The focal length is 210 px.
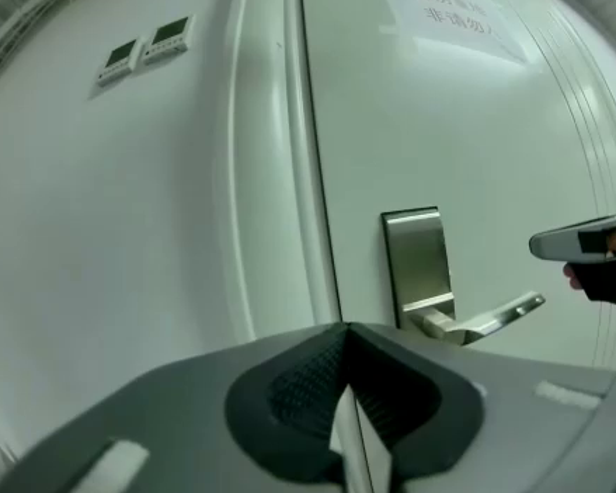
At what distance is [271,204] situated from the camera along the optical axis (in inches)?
8.40

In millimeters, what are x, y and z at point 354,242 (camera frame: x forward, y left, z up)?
(217, -48, 4)

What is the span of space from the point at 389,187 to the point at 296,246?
118mm

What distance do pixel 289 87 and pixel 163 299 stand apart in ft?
0.954

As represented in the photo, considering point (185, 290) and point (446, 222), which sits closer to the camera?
point (446, 222)

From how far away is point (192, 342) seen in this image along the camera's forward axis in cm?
23.1

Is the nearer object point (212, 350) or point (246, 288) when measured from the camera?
point (246, 288)

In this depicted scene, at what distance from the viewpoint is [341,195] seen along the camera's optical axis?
0.217m

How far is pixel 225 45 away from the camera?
203 mm

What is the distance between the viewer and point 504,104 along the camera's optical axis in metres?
0.196

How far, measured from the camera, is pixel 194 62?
0.747 ft

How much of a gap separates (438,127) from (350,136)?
118mm

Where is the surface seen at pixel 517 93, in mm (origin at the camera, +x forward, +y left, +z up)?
(192, -340, 254)

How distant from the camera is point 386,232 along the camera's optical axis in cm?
20.9

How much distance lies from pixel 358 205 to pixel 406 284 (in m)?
0.097

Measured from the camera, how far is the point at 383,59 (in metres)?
0.209

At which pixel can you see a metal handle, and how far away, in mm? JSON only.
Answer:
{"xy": [491, 319], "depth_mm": 149}
